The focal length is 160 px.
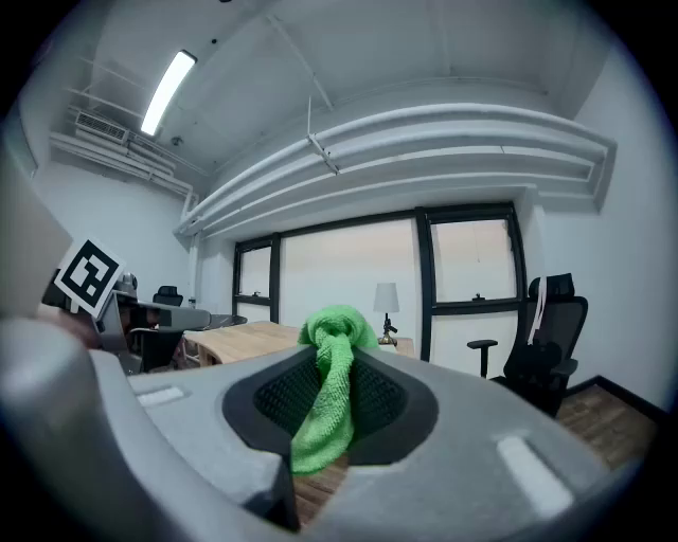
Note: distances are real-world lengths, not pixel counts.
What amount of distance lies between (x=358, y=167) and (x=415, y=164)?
1.421 feet

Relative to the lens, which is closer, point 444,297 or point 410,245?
point 444,297

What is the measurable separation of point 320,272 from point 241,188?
1.198m

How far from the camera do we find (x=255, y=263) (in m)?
2.146

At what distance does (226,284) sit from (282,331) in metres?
1.619

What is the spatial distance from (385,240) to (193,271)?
2.918 metres

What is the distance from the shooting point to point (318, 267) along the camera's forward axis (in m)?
1.714

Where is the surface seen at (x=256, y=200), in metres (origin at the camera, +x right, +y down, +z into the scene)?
(-0.845, -0.725, 1.534)

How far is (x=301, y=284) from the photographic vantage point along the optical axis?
1.783 metres

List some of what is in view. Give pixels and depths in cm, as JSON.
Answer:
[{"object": "cloth", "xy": [331, 394], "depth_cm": 7.5}]

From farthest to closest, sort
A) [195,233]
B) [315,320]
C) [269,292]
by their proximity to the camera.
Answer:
[195,233]
[269,292]
[315,320]

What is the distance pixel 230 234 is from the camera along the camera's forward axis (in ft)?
6.566

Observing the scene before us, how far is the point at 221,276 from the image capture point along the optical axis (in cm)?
209.2

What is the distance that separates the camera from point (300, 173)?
1132mm

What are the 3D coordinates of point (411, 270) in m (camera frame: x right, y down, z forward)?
(0.661, 0.018, 1.324)

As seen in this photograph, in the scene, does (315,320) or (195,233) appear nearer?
(315,320)

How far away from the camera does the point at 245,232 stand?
6.179 ft

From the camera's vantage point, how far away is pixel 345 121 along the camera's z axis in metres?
1.343
